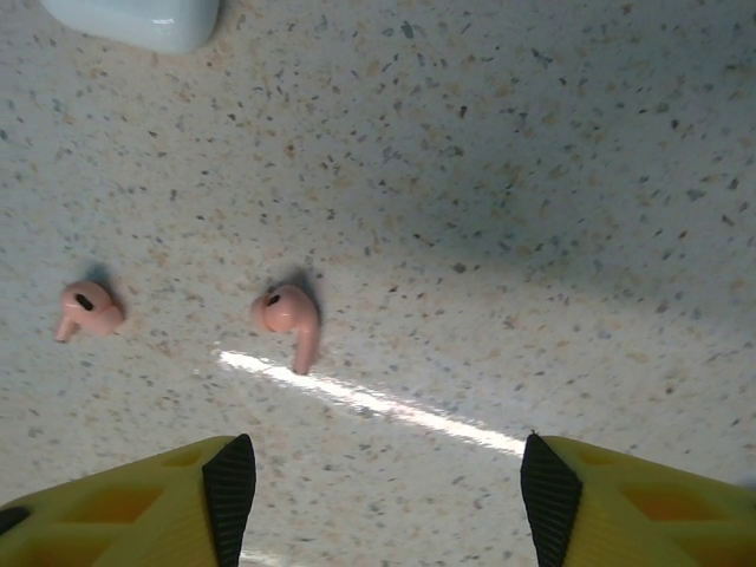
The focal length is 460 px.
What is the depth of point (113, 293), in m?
0.18
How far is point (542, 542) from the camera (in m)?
0.08
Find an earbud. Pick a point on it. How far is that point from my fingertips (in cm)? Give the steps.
Where the fingertips would meet: pixel (386, 460), depth ~ 9.3 cm
Earbud: pixel (285, 310), depth ~ 15.1 cm
Forward = object depth - fingertip depth = 15.1 - 9.3 = 5.8 cm
Right of the fingertips ~ -3.2 cm
Down from the fingertips ~ -2.8 cm
Straight-line distance = sqrt(forward**2 + right**2 + down**2) = sqrt(5.8**2 + (-3.2)**2 + (-2.8)**2) = 7.2 cm
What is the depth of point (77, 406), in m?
0.19
